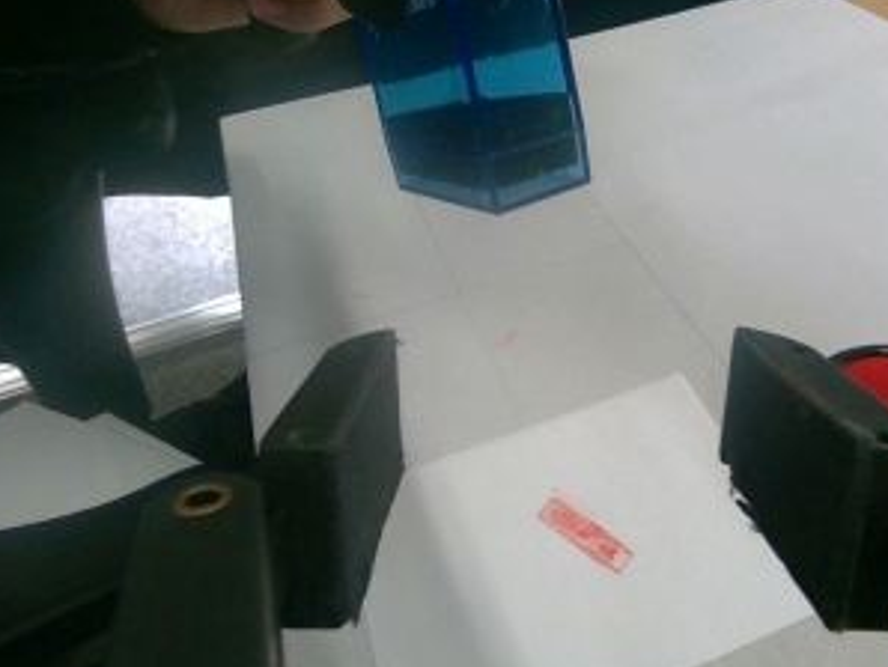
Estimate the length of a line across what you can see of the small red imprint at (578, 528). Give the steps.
True span ≈ 3.5 cm
Edges: (547, 504), (625, 564)
Span in pixels = √((625 − 547)² + (564 − 504)²) = 98 px
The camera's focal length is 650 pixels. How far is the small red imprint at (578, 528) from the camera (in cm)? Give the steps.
Distance = focal length × true span / span in pixels = 650 × 3.5 / 98 = 23.2 cm
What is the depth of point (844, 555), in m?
0.073
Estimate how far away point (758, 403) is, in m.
0.092
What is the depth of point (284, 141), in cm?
44.1
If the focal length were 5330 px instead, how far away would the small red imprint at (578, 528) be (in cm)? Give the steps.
Distance = focal length × true span / span in pixels = 5330 × 3.5 / 98 = 190.4 cm
